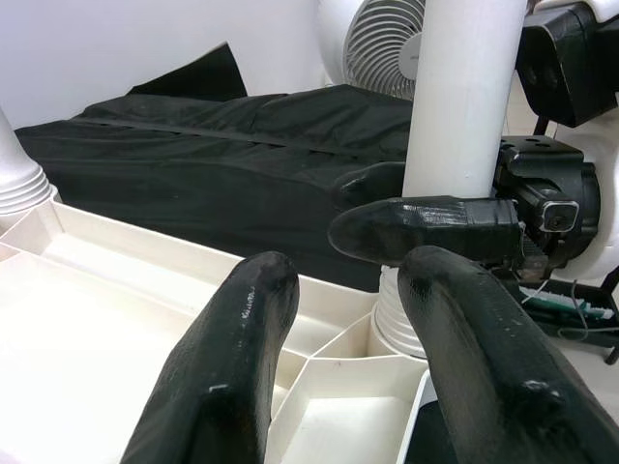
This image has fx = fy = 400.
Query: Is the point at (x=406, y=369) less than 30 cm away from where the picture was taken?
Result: yes
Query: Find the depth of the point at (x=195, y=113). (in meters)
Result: Maybe 0.532 m.
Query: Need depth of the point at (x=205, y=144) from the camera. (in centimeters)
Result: Roughly 45.6 cm from the viewpoint.
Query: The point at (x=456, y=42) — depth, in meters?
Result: Roughly 0.149 m.
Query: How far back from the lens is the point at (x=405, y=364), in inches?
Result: I'd say 8.1 in.
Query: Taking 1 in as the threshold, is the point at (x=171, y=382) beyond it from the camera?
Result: yes
